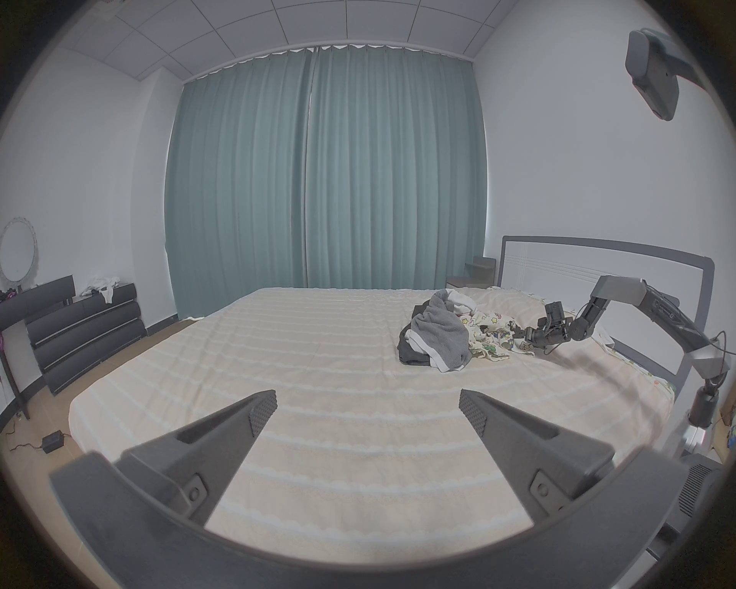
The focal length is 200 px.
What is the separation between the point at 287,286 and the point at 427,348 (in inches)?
58.50

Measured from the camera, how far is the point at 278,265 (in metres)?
1.692

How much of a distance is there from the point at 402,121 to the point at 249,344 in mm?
2038

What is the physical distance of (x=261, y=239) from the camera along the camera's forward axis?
163.4 centimetres

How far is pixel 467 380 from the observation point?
47.0cm

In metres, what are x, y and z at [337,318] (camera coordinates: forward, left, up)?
(0.916, 0.141, -0.116)

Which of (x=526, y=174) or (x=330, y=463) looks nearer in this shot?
(x=330, y=463)

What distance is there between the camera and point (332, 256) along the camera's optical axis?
170.1cm

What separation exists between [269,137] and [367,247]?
1380mm

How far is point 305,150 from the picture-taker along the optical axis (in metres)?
1.442

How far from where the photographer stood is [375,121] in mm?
1412

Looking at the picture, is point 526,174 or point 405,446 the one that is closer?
point 405,446

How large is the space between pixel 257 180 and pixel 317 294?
121.9 centimetres

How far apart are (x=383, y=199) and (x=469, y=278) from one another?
1102 millimetres

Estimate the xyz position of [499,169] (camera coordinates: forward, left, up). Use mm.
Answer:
(1363, -1160, 1098)

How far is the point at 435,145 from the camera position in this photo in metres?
1.482

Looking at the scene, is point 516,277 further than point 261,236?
No

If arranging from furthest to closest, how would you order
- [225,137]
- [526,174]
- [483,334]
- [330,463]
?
1. [225,137]
2. [526,174]
3. [483,334]
4. [330,463]

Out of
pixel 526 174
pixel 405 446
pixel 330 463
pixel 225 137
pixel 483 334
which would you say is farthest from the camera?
pixel 225 137

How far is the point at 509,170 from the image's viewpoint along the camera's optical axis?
4.051 ft

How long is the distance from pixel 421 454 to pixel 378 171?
182.4 cm

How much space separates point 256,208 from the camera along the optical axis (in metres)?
1.558

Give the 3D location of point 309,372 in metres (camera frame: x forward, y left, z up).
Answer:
(0.520, 0.163, -0.219)
